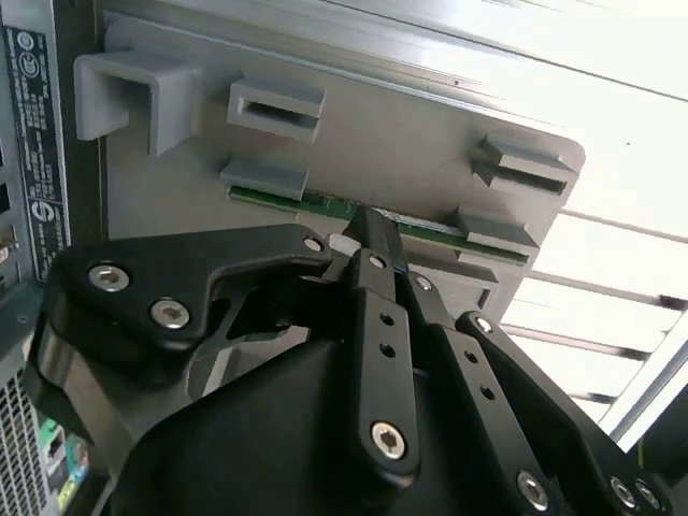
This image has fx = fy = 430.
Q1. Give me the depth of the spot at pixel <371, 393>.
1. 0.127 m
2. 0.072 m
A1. 2.

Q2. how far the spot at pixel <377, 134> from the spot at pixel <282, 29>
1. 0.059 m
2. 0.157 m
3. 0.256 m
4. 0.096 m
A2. 1.

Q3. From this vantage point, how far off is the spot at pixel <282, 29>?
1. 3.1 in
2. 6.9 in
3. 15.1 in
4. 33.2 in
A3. 2.

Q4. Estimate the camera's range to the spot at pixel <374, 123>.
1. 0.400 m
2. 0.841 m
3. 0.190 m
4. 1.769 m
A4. 3.

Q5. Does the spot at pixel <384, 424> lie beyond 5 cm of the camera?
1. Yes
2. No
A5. 1.

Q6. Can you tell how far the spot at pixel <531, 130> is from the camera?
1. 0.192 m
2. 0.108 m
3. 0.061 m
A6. 1.

